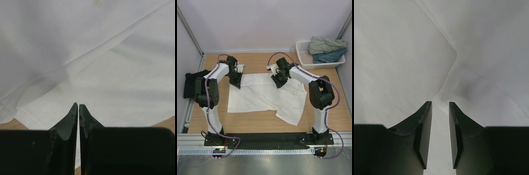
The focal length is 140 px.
Does the white cloth seen at (118, 83) sit beyond the 30 centimetres mark from the camera? Yes or no? no
From the camera, how far is pixel (16, 25)? Reply in plain English. The camera sees pixel (16, 25) at a depth of 12.3 centimetres.
Next: pixel (84, 93) or pixel (98, 140), which is closer to the camera? Reply in plain English. Weighing pixel (84, 93) against pixel (98, 140) for camera distance, the nearer is pixel (98, 140).
